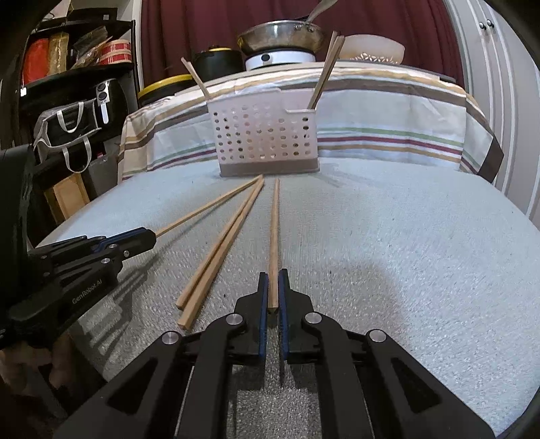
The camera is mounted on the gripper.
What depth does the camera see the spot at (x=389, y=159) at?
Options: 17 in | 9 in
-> 17 in
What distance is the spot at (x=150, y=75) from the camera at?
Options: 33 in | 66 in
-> 33 in
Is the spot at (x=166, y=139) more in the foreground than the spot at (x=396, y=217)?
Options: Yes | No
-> No
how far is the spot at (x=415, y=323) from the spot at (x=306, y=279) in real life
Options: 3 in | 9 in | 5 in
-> 3 in
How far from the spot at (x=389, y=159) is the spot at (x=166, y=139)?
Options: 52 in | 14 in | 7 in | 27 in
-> 27 in
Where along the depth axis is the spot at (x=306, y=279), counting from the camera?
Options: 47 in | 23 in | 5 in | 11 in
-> 5 in
